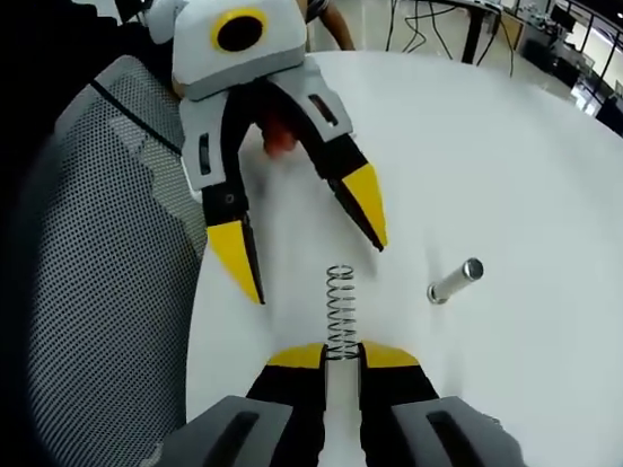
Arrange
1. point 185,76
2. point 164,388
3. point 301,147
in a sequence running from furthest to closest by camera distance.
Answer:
point 301,147
point 164,388
point 185,76

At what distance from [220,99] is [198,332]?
167mm

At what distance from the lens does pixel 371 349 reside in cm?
10.1

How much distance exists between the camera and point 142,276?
6.25 inches

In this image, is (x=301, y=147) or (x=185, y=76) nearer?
(x=185, y=76)

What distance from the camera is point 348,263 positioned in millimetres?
172

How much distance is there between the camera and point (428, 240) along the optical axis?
0.557ft

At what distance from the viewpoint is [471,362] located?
0.398 ft

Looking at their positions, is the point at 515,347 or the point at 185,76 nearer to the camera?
the point at 185,76

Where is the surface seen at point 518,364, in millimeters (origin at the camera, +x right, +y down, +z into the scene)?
(155, 100, 108)

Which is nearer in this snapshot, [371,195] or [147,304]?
[371,195]

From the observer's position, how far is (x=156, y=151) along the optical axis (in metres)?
0.170

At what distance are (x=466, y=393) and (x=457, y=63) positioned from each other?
1.732 feet

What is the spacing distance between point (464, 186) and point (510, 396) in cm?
19.0

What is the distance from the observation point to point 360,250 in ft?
0.575

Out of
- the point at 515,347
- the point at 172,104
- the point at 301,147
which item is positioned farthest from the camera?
the point at 301,147

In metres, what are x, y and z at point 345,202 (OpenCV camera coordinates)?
(0.020, -0.018, 0.137)

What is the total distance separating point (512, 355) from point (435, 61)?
0.479 metres

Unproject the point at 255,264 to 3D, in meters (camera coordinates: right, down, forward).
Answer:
(-0.031, 0.017, 0.130)

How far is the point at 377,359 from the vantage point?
0.286 ft

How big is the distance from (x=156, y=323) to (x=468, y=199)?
0.296 m

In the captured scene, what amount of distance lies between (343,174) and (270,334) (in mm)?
117

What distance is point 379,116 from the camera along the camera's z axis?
245mm
